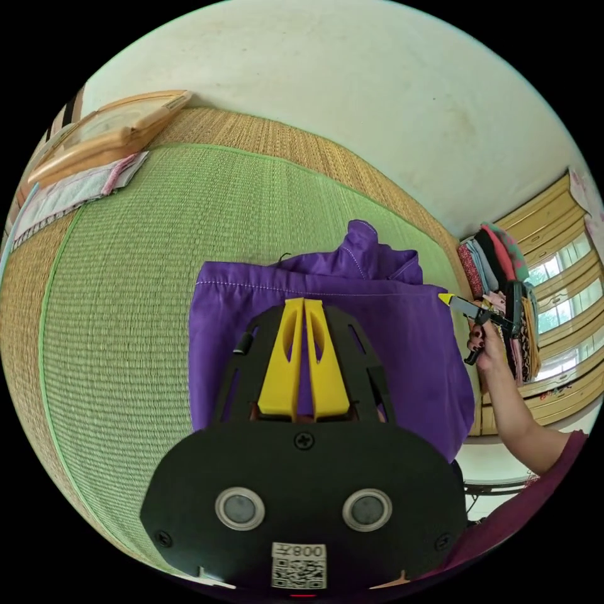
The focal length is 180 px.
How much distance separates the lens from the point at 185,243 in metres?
0.226

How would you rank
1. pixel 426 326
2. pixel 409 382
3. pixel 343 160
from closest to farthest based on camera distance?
pixel 409 382 < pixel 426 326 < pixel 343 160

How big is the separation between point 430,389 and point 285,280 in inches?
16.21

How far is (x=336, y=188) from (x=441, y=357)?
58.0 cm

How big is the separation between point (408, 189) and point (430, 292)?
2.925 feet

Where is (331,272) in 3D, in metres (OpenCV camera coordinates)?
(0.048, -0.062, 0.308)

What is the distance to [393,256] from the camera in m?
0.475

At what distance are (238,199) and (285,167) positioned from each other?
0.680ft

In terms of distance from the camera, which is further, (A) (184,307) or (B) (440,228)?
(B) (440,228)

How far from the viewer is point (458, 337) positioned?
2.042ft

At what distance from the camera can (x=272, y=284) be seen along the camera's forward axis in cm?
25.4

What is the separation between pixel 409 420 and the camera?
274 mm

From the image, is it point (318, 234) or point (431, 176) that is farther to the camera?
point (431, 176)

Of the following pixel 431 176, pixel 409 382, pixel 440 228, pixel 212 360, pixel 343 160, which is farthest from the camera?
pixel 440 228

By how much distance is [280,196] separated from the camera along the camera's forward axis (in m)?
0.343

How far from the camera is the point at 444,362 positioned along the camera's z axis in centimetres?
39.5

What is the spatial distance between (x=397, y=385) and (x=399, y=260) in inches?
14.24

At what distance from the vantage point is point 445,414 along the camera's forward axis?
1.110ft

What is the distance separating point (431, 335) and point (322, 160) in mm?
662

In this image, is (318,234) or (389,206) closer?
(318,234)

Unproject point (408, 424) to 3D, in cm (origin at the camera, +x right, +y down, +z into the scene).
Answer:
(20.7, 23.2, 27.0)

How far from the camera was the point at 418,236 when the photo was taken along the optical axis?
0.691 meters

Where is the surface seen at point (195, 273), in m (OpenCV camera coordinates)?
(-0.156, -0.049, 0.223)
